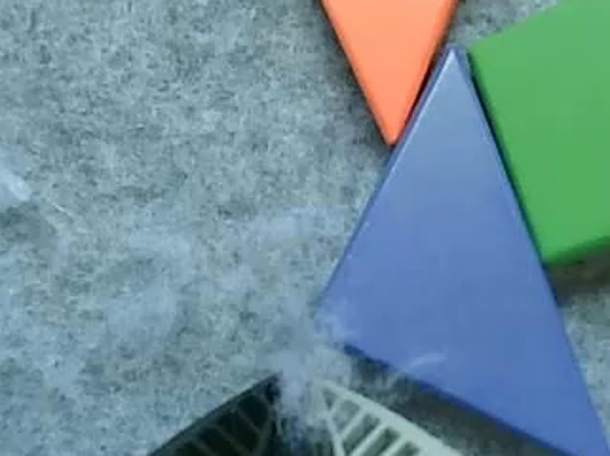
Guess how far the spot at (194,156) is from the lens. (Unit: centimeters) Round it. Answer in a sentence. Looking through the camera, the spot at (194,156) is about 14 centimeters away.
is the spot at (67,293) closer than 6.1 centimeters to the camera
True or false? False.
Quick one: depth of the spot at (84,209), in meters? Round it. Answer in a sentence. Looking through the camera, the spot at (84,209) is about 0.14 meters away.
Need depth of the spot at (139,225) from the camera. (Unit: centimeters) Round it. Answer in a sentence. The distance between the lens and the spot at (139,225) is 14 centimeters.
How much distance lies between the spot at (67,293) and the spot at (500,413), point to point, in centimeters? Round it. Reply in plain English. Straight-line distance, the spot at (67,293) to the spot at (500,413): 7 centimeters.
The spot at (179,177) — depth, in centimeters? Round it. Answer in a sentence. Measured from the camera, the spot at (179,177) is 14 centimeters away.
